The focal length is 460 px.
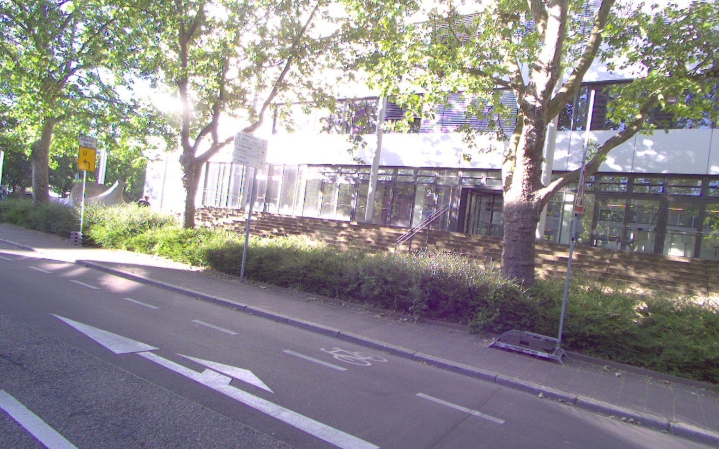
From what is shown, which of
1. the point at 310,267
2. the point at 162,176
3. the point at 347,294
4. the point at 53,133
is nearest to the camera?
the point at 347,294

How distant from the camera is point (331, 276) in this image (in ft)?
34.1

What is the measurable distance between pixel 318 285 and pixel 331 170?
798 inches

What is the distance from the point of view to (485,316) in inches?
317

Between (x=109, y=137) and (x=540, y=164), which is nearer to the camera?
(x=540, y=164)

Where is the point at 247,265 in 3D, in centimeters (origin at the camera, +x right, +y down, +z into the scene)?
(-287, 102, 1183)

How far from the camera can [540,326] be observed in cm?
761

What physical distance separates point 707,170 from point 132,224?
20.7 m

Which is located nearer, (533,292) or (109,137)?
(533,292)

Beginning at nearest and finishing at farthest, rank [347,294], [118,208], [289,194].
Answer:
[347,294] → [118,208] → [289,194]

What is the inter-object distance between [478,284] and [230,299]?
493 cm

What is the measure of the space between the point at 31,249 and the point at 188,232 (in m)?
4.58

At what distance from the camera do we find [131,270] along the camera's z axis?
38.2 feet

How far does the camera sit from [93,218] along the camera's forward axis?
52.9 ft

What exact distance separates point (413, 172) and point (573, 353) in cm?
2268

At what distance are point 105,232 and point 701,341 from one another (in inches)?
623

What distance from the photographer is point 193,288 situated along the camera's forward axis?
1008 centimetres

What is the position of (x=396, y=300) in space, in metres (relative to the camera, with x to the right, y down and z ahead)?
(0.76, 1.48, 9.15)

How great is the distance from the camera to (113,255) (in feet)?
45.7

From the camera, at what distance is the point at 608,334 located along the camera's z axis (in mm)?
7069

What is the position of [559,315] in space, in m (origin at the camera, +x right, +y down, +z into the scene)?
(3.48, 1.53, 7.72)

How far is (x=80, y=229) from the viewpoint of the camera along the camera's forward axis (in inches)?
639

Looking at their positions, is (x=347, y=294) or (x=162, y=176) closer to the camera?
(x=347, y=294)
